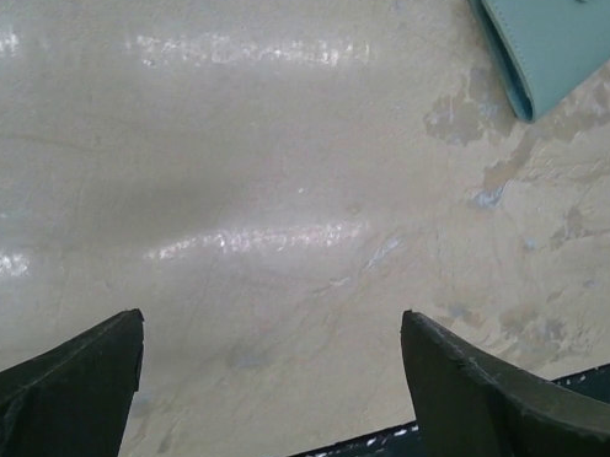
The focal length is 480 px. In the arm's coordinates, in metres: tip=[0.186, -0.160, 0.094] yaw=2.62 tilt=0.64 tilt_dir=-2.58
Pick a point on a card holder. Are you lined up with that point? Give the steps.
Card holder: at (557, 6)
Spot straight below the gripper: (218, 247)
Offset right in the picture ≈ 0.162 m
Offset up in the picture ≈ 0.109 m
Picture right, in the arm's axes = (cos(yaw), sin(yaw)) = (cos(2.62), sin(2.62)) = (-0.867, 0.498)
Picture up, in the arm's axes = (-sin(yaw), cos(yaw)) = (-0.498, -0.867)
Move = offset right · picture right + offset up · picture up = 0.162 · (-0.867, 0.498) + 0.109 · (-0.498, -0.867) = (-0.195, -0.014) m
Target = tip + move = (0.186, -0.160) + (-0.195, -0.014) = (-0.009, -0.174) m
Length of the move = √((-0.195)² + (-0.014)²) = 0.196 m
Lined up (within 0.02 m)? 0.196 ≥ 0.02, so no
